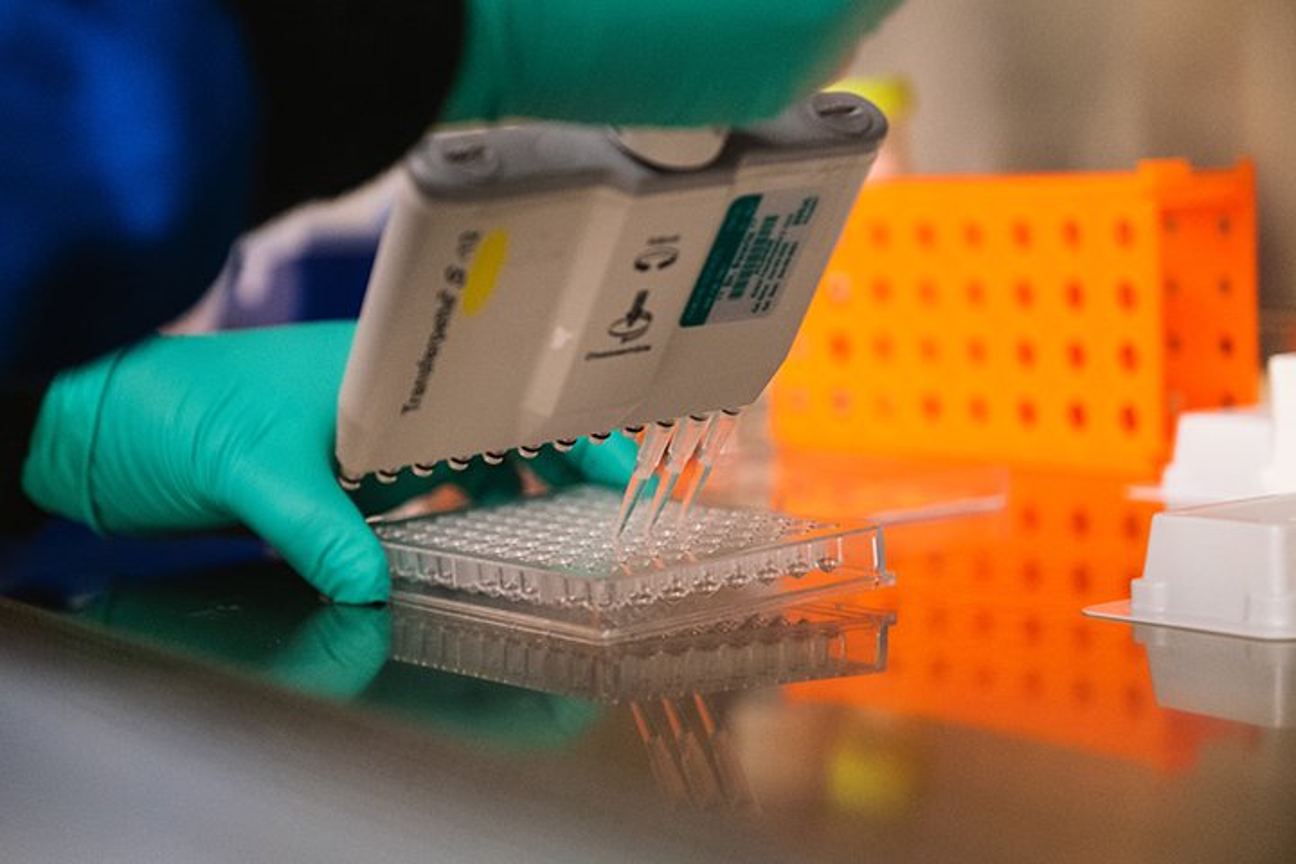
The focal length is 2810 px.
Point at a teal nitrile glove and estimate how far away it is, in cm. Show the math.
Location: (218, 447)
Endpoints: (40, 414), (596, 474)
Apparent size = √((596 - 40)² + (474 - 414)²) = 559 px
Physical size ≈ 15.8 cm
Distance = focal length · physical size / apparent size = 2810 · 15.8 / 559 = 79.4 cm
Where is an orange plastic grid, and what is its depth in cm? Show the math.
Location: (1030, 319)
Endpoints: (782, 369), (1253, 276)
Apparent size = √((1253 - 782)² + (369 - 276)²) = 480 px
Physical size ≈ 16.3 cm
Distance = focal length · physical size / apparent size = 2810 · 16.3 / 480 = 95.4 cm
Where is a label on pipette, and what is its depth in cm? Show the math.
Location: (751, 256)
Endpoints: (695, 326), (801, 189)
Apparent size = √((801 - 695)² + (326 - 189)²) = 173 px
Physical size ≈ 4.1 cm
Distance = focal length · physical size / apparent size = 2810 · 4.1 / 173 = 66.6 cm
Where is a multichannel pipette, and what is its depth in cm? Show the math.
Location: (591, 288)
Endpoints: (342, 391), (872, 159)
Apparent size = √((872 - 342)² + (391 - 159)²) = 579 px
Physical size ≈ 13.4 cm
Distance = focal length · physical size / apparent size = 2810 · 13.4 / 579 = 65.0 cm
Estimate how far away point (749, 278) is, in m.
0.67
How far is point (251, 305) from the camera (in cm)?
118.4
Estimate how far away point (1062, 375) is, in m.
0.94
